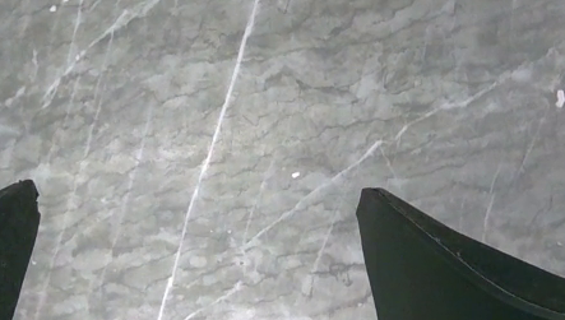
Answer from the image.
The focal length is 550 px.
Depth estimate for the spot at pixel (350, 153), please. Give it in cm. 29.1 cm.
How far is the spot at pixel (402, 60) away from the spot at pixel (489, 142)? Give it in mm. 57 mm.
